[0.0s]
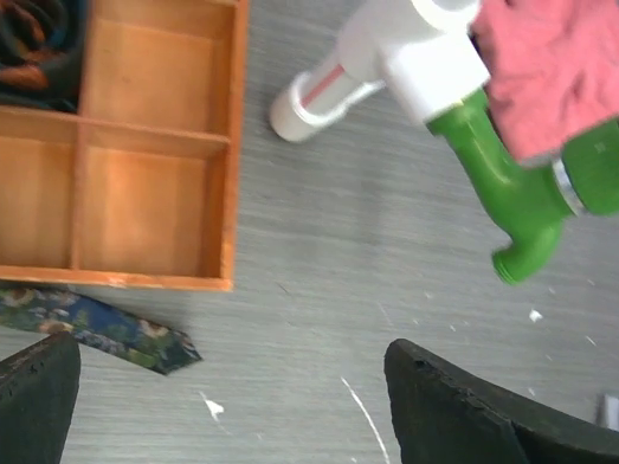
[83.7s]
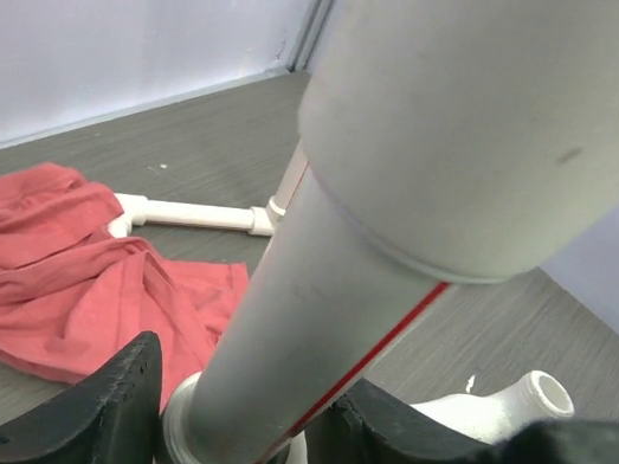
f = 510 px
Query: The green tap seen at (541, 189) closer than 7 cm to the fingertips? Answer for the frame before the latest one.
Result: no
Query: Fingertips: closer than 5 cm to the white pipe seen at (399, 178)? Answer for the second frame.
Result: no
